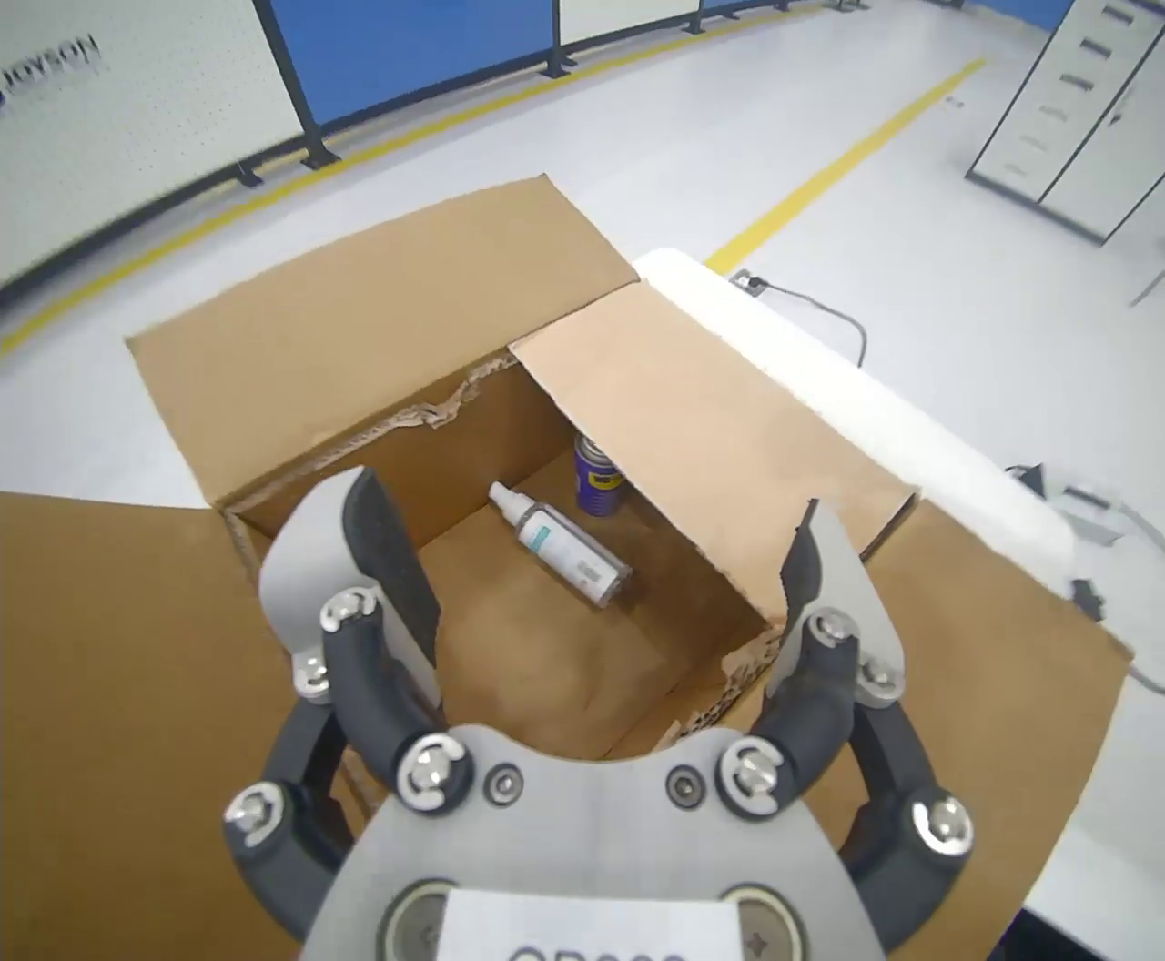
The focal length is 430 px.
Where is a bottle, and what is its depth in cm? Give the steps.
Position in the image: (559, 545)
Endpoints: (490, 488), (618, 590)
Size in the image = sqrt((618 - 490)^2 + (590 - 488)^2) = 164 px
True size: about 13.7 cm
Distance from the camera = focal length * true size / size in the image = 430 * 13.7 / 164 = 35.9 cm
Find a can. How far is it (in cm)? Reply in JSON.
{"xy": [598, 479], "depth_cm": 32.5}
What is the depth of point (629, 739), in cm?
29.4
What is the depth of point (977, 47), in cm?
365.0
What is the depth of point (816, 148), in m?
2.152
